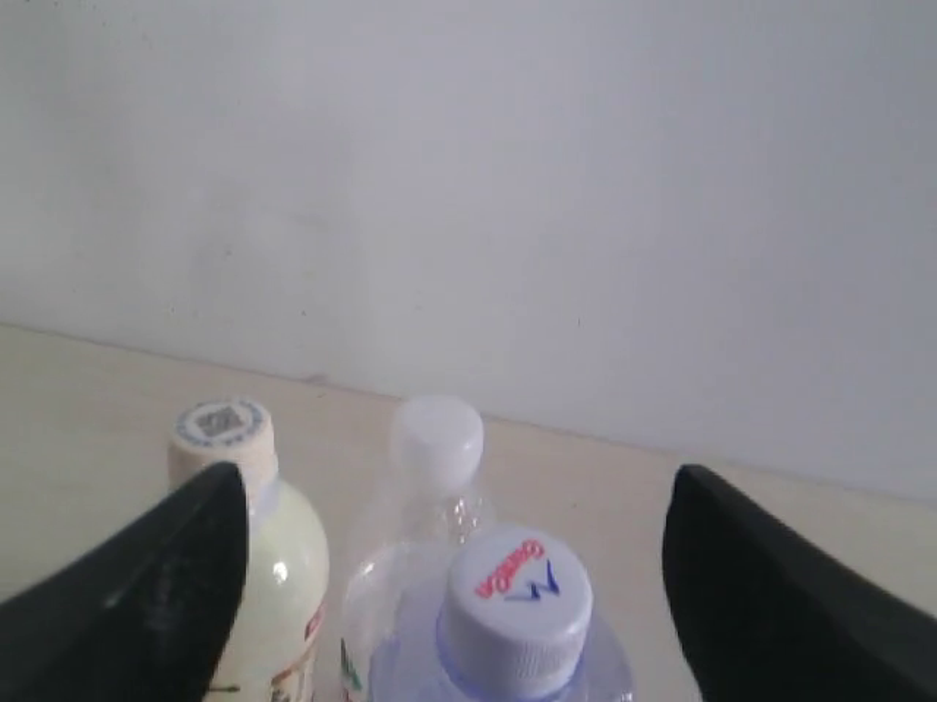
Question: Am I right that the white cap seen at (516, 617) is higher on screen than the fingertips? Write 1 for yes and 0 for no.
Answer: 0

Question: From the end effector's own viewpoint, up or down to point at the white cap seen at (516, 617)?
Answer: Down

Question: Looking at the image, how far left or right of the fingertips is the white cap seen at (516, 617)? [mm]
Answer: Right by 11mm

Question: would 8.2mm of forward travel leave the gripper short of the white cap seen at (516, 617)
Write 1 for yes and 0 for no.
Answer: 1

